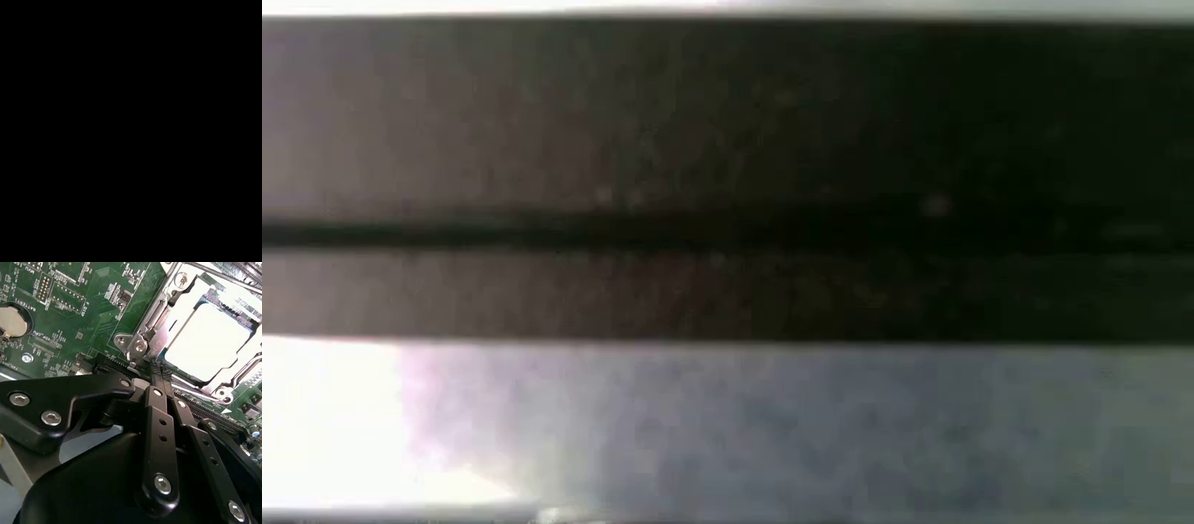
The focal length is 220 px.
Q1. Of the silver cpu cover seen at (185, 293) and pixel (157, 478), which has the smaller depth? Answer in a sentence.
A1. Of the silver cpu cover seen at (185, 293) and pixel (157, 478), nearest the camera position is pixel (157, 478).

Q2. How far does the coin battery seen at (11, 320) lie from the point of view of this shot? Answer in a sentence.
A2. Relative to the camera, the coin battery seen at (11, 320) sits at a depth of 14 cm.

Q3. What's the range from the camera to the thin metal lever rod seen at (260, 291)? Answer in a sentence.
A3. The z-distance from the camera to the thin metal lever rod seen at (260, 291) is 12 cm.

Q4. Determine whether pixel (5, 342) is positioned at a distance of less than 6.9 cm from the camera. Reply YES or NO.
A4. NO

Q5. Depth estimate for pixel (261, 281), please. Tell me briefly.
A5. The range from the camera to pixel (261, 281) is 12 cm.

